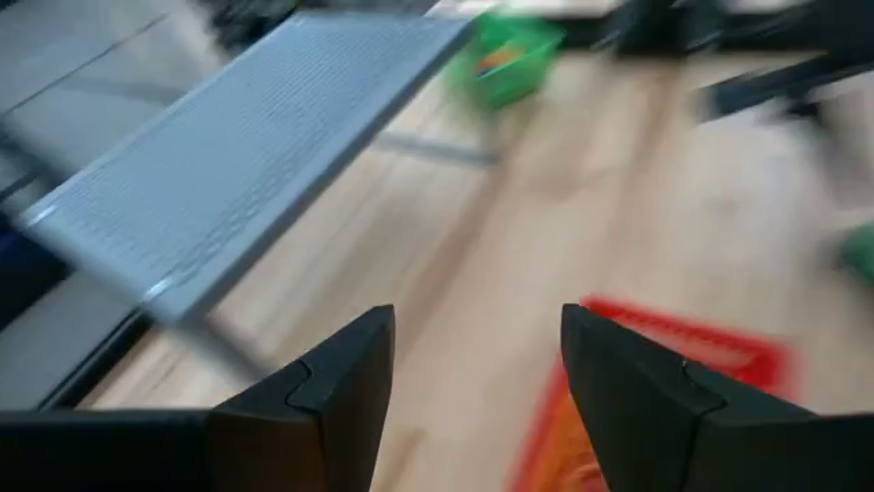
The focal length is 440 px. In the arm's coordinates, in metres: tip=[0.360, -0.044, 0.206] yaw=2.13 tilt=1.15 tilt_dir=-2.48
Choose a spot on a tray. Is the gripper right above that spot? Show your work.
Tray: at (739, 356)
Going straight down, the gripper lands: below the picture
Error right in the picture: about 0.127 m
Error up in the picture: about 0.071 m
Picture right, in the arm's axes = (cos(yaw), sin(yaw)) = (cos(2.13), sin(2.13)) = (-0.531, 0.848)
Picture up, in the arm's axes = (-sin(yaw), cos(yaw)) = (-0.848, -0.531)
Move = error right * picture right + error up * picture up = 0.127 * (-0.531, 0.848) + 0.071 * (-0.848, -0.531) = (-0.128, 0.070) m
Target = tip + move = (0.360, -0.044) + (-0.128, 0.070) = (0.232, 0.026) m
Length of the move = sqrt((-0.128)^2 + 0.070^2) = 0.146 m
Lined up (within 0.02 m)? 0.146 >= 0.02, so no
